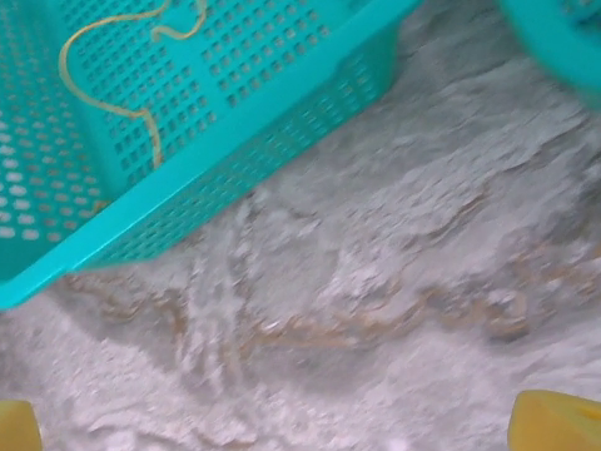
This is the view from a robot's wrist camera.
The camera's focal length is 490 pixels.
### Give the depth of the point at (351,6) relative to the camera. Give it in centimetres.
Approximately 28.6 cm.

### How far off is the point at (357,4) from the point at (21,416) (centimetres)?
Approximately 26.1 cm.

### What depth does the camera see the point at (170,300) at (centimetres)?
Approximately 30.4 cm.

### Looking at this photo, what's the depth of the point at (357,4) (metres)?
Approximately 0.276 m.

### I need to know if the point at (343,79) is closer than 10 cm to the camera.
No.

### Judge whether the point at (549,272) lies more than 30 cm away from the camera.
No.

